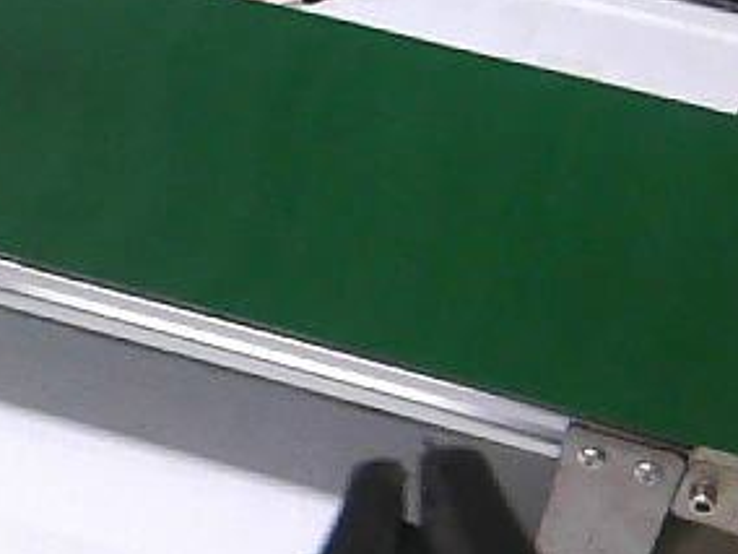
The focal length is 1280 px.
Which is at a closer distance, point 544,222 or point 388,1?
point 544,222

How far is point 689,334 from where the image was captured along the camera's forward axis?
1.226ft

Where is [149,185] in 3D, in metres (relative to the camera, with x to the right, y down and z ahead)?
(-0.068, -0.028, 0.400)

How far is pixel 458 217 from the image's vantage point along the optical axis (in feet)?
1.312

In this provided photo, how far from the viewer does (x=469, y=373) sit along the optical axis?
359mm

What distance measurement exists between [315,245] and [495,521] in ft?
0.954

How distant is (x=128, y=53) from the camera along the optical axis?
443 millimetres

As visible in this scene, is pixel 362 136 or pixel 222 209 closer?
pixel 222 209

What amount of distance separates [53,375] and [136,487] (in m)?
0.054

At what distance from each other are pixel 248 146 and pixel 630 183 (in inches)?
4.95

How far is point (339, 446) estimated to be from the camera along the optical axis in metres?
0.425

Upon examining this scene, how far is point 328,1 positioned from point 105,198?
0.237 m

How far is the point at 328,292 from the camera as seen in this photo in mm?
375

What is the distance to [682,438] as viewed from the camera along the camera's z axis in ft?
1.143

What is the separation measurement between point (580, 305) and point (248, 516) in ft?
0.403

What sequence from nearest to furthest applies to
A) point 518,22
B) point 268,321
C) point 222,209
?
point 268,321, point 222,209, point 518,22

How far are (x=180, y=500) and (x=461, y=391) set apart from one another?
10.5cm

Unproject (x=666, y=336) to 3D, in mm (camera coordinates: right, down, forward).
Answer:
(87, 17, 372)

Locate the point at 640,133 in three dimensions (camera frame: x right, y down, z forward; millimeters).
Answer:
(93, -49, 433)

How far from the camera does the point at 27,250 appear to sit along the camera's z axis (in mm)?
377

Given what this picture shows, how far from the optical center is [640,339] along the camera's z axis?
37.1 centimetres

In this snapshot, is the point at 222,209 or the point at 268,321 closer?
the point at 268,321

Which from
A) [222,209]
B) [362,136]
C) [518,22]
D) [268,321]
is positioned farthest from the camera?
[518,22]
